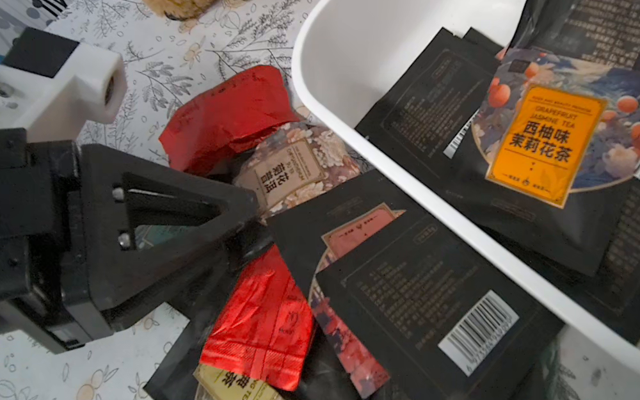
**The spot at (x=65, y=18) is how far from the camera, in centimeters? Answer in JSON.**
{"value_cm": 50}

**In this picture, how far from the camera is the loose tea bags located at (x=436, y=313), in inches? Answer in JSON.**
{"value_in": 7}

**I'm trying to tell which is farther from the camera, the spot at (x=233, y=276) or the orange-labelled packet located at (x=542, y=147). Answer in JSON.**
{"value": "spot at (x=233, y=276)"}

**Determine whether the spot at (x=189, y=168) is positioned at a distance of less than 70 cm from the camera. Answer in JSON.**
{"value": true}

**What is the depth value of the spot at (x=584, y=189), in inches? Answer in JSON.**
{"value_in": 6}

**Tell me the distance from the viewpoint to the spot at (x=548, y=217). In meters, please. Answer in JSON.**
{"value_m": 0.17}

